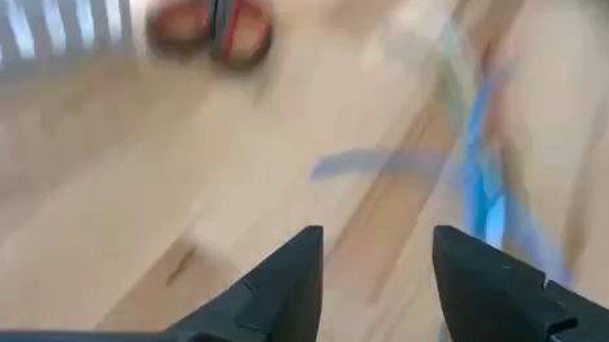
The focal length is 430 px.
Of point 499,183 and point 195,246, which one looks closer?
point 195,246

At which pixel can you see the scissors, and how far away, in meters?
[209, 23], 0.258 meters

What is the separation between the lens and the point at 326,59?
10.55 inches

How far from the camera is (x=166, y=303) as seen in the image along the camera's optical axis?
0.170 meters

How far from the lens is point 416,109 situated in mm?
257

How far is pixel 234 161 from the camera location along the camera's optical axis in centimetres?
21.3

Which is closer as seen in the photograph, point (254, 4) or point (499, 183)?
point (499, 183)

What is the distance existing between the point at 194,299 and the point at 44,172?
8.7 cm

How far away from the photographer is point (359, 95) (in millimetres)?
255

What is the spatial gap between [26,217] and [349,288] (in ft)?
0.446

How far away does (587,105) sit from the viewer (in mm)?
293

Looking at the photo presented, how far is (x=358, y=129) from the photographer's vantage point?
239mm

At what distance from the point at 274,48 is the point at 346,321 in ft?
0.553

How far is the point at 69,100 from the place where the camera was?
217 millimetres

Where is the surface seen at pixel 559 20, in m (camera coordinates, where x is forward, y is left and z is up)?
(0.355, -0.223, 0.132)

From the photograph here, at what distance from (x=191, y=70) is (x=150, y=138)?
52mm

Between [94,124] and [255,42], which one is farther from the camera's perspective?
[255,42]

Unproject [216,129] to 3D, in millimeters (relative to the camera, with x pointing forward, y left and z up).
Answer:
(222, 45, 21)
